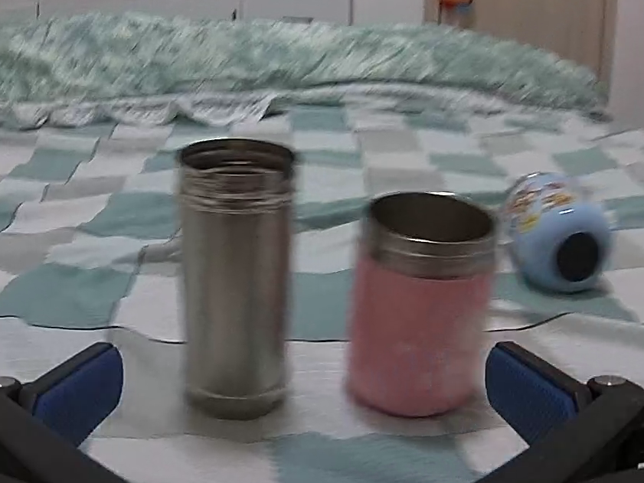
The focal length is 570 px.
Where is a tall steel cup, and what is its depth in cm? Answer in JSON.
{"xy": [238, 277], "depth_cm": 28.0}
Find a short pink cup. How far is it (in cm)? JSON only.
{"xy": [419, 304], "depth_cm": 28.5}
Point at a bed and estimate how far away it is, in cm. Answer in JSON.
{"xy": [1, 262], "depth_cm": 46.3}
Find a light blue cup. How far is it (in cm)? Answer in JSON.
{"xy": [560, 240], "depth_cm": 43.2}
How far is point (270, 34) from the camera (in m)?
1.18
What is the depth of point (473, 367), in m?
0.31
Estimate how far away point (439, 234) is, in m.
0.33
